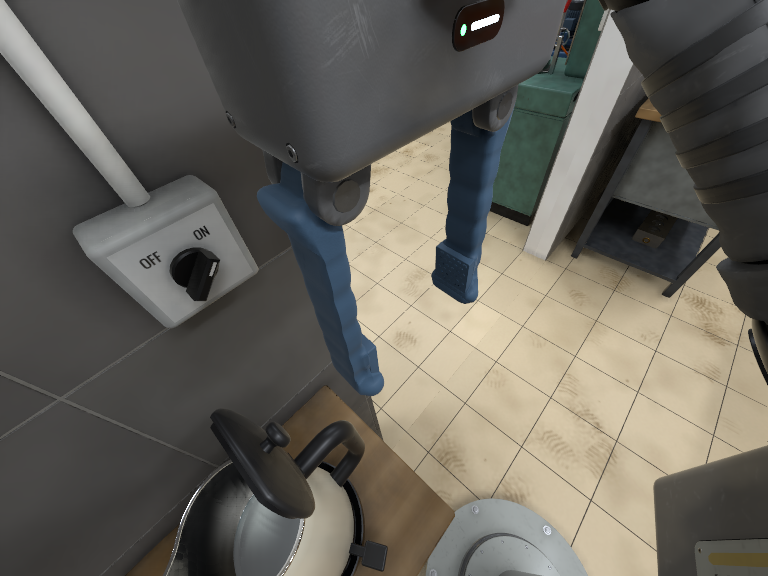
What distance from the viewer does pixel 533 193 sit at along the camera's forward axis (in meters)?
1.998

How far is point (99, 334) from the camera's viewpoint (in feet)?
0.851

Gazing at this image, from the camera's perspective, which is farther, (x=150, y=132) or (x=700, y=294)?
(x=700, y=294)

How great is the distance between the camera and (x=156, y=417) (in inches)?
13.52

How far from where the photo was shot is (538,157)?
6.044ft

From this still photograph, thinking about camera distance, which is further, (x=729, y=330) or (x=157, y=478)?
(x=729, y=330)

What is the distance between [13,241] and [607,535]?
164.4 centimetres

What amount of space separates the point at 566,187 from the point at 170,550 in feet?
6.384

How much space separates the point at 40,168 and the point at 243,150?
0.130m

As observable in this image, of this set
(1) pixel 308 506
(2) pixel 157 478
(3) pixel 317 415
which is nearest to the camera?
(1) pixel 308 506

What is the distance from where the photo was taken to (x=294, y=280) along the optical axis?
0.398 metres

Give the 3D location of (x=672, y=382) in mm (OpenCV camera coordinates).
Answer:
(1330, 436, 1424)

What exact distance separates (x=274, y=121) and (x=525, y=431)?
156.6cm

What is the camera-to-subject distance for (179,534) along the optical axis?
28.5cm

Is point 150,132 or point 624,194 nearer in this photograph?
point 150,132

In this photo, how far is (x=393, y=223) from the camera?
7.661ft

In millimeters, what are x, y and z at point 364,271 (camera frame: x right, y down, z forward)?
(-128, -109, 2032)

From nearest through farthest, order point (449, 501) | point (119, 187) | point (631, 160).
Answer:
point (119, 187), point (449, 501), point (631, 160)

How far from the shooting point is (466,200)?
0.156 m

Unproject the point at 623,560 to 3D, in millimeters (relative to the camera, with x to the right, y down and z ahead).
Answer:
(817, 930, 1054)

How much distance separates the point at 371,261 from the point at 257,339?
1706mm

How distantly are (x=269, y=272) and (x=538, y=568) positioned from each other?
1.230m

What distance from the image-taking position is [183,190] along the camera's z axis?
231 millimetres
